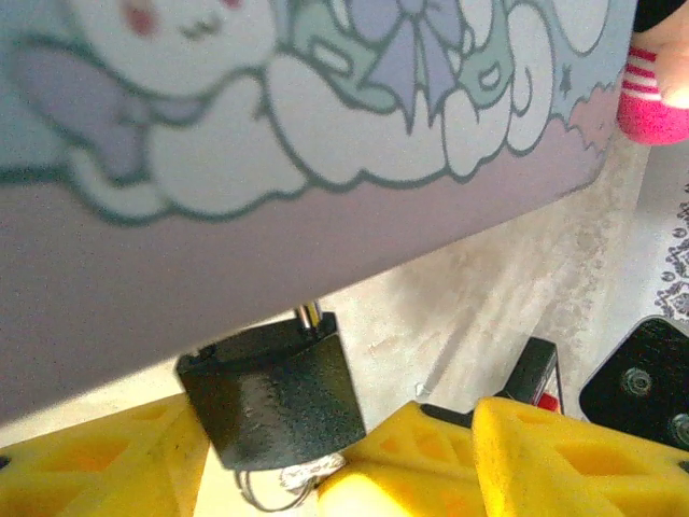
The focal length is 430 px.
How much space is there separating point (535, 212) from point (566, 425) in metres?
0.23

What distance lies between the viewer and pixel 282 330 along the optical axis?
0.244 ft

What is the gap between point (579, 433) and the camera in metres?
0.07

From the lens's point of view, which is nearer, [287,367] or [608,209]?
[287,367]

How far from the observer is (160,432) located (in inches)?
2.87

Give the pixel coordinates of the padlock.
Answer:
(275, 393)

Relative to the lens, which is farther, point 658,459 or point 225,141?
point 658,459

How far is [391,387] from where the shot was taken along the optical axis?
0.19 metres

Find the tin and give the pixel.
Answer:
(323, 108)

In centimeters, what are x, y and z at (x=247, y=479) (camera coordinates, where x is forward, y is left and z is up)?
(13.6, 2.9, -7.1)

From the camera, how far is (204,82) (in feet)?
0.12

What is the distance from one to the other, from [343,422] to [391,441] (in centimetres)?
3.5

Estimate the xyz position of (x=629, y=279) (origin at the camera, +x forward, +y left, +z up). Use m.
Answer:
(0.584, -0.407, -0.024)

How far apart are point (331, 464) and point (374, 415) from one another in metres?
0.10

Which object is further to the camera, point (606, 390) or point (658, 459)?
point (606, 390)

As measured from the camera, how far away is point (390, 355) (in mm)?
188

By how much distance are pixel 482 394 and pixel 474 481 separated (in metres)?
0.18

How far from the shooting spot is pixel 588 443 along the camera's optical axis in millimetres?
71

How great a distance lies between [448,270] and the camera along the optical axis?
211mm
